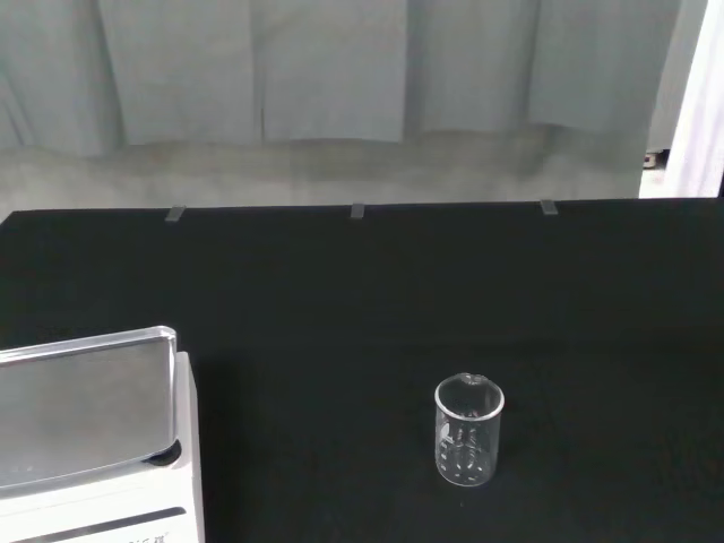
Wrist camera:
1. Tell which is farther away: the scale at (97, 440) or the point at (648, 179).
The point at (648, 179).
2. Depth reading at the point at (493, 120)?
41.4 in.
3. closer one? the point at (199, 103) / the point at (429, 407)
The point at (429, 407).
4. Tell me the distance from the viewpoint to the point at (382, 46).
39.3 in.
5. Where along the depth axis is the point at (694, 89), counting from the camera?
42.6 in.
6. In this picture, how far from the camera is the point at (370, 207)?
38.4 in.
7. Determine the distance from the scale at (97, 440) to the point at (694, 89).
39.0 in.
